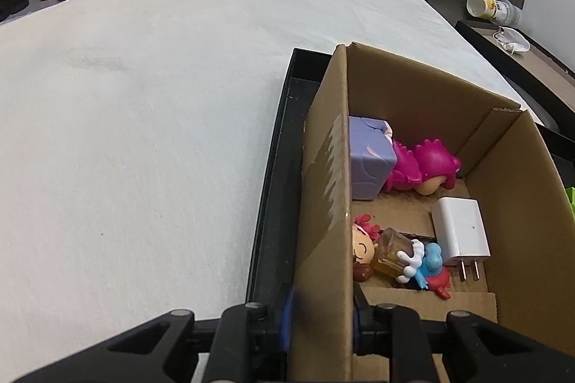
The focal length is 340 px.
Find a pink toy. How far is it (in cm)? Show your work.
Location: (439, 167)
Endpoints: (436, 139), (438, 187)
Apparent size = sqrt((438 - 436)**2 + (187 - 139)**2) = 48 px
Physical size ~ 3.4 cm
Distance from the camera = focal length * physical size / apparent size = 340 * 3.4 / 48 = 24.1 cm
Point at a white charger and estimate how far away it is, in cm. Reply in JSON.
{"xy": [457, 217], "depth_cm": 21.6}
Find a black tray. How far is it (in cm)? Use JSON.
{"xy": [275, 238], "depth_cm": 20.3}
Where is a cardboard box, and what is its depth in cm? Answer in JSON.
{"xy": [535, 285], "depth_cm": 17.5}
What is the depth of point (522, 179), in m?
0.20
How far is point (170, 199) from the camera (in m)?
0.20
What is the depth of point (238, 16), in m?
0.34
